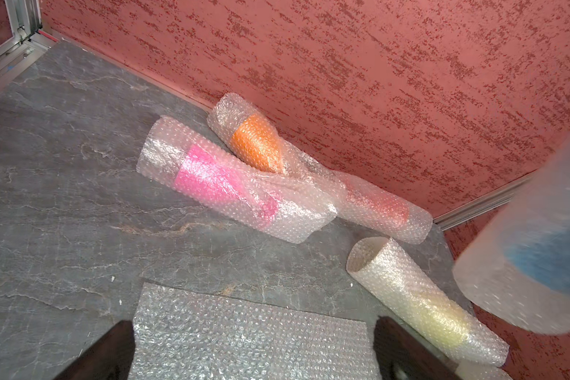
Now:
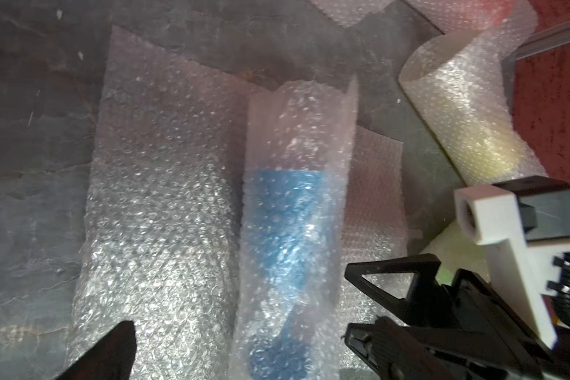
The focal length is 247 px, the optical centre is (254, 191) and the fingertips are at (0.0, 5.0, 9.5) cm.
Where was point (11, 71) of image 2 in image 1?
[76, 322]
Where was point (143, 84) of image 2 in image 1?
[157, 317]
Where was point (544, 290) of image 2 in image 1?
out of view
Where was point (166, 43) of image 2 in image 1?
[175, 281]
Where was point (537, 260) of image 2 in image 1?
out of view
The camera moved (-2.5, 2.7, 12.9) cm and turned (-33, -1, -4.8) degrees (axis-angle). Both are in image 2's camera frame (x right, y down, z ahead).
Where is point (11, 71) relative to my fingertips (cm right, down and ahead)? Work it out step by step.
Match in image 1: (76, 322)
Lens distortion: small
Without the rotation = (76, 322) rotated by (33, 1, 4.8) degrees = (96, 156)
Shift in x = 96 - 11 = 85 px
Pixels from centre = 96 - 254 = -158 px
Depth = (focal length * move right - pixels from centre * move ahead) / shift = (247 * (-2.5) - (-158) * 12.9) / 85 = (-617.5 - (-2038.2)) / 85 = 1420.7 / 85 = 16.7 cm
Right of the camera: about -16.5 cm
Down from the camera: about -7.6 cm
From the fingertips = (right, down, depth) - fingertips = (-16.5, -7.6, 16.7) - (0.0, 5.0, 9.5) = (-16.5, -12.6, 7.2) cm
Would the fingertips close on that exact spot? no
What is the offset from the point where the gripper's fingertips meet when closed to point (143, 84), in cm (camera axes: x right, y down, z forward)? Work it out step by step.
Match in image 1: (157, 317)
Lens distortion: small, but non-square pixels can throw off triangulation
Estimated depth: about 21.1 cm
Right of the camera: about -9.5 cm
Down from the camera: about -8.5 cm
From the fingertips = (right, down, depth) - fingertips = (-9.5, -8.5, 21.1) - (0.0, 5.0, 9.5) = (-9.5, -13.5, 11.6) cm
Would the fingertips close on that exact spot? no
